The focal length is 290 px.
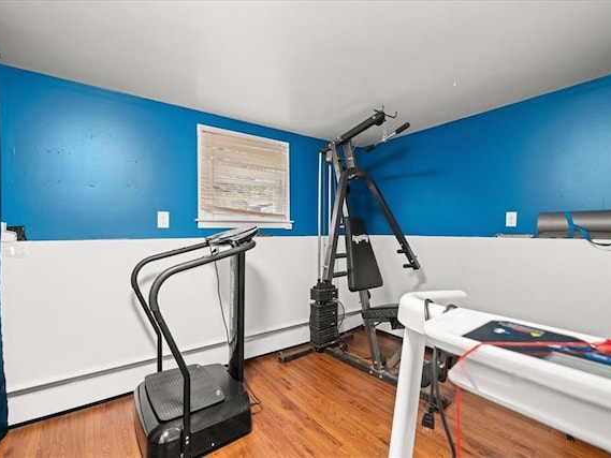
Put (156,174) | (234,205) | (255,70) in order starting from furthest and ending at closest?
(234,205) > (156,174) > (255,70)

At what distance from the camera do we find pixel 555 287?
1883 millimetres

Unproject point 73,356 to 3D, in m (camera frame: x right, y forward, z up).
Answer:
(-1.45, 1.74, -0.80)

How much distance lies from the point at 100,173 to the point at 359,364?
2376 millimetres

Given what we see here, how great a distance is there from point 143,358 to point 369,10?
2.46m

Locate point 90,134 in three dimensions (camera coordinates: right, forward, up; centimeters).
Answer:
(-144, 188, 63)

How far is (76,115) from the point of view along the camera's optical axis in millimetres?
1841

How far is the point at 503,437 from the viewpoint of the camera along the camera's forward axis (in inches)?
62.9

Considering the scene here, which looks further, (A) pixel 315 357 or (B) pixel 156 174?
(A) pixel 315 357

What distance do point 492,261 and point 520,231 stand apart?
1.09ft

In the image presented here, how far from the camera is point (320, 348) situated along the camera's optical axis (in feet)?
8.11

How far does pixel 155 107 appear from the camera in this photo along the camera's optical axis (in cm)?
214

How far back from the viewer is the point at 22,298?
5.27 feet

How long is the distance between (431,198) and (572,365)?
2.62 metres

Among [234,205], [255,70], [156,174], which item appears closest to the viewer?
[255,70]

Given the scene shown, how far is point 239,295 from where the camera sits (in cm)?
176

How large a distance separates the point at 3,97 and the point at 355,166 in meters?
2.46

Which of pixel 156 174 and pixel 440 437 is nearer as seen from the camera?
pixel 440 437

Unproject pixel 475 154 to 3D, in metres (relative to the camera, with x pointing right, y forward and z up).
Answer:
(1.47, 2.53, 0.64)

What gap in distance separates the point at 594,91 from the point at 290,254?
8.13 ft

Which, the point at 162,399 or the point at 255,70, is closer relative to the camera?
the point at 162,399

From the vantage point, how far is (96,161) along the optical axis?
1894 millimetres

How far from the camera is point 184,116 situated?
89.7 inches
